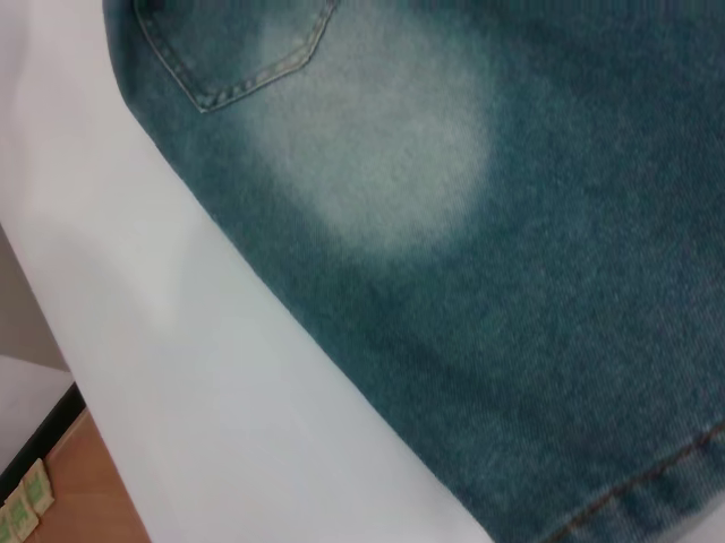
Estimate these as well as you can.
Input: which of the wooden floor @ (x=80, y=498) and the spot at pixel (x=701, y=446) does the camera see from farther away
Output: wooden floor @ (x=80, y=498)
Input: Quick one: depth of the spot at pixel (x=480, y=161)? (in cm)
Output: 26.0
Input: Check which of the spot at pixel (x=15, y=172) and the spot at pixel (x=218, y=309) is farther from the camera.
Output: spot at pixel (x=15, y=172)
Input: how far away is the spot at pixel (x=211, y=498) from the camera in this shot
(in cm)
Output: 27.4
Input: what is distance of the spot at pixel (x=462, y=25) to the camera
(in cm)
Output: 28.6
Input: Depth to the spot at pixel (x=258, y=502), please. (in cm)
Output: 26.1
Input: Estimate how far the spot at pixel (x=480, y=161) lies from the spot at pixel (x=218, y=309) in the physical scene. (in cm)
Output: 13.3
Input: I need the actual distance from the spot at pixel (x=211, y=498) to the wooden floor @ (x=80, y=498), not the on-screen one. (in cm)
Output: 123.0
